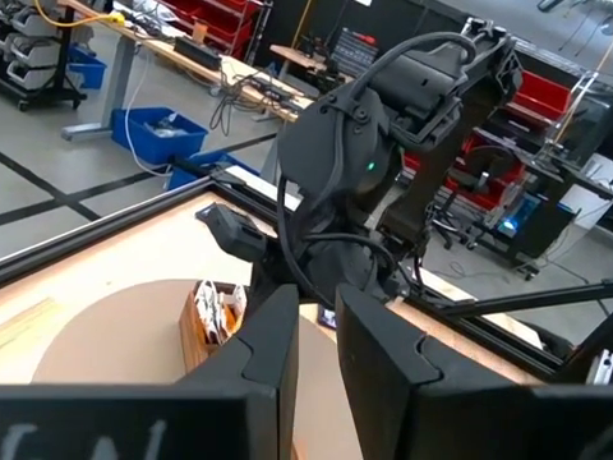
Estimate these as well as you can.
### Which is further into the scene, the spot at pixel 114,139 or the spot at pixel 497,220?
spot at pixel 497,220

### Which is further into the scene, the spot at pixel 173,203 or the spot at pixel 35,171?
spot at pixel 35,171

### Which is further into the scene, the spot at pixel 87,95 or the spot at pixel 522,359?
spot at pixel 87,95

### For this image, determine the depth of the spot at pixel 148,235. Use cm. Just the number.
60

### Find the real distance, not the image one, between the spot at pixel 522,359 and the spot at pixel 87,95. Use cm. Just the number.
338

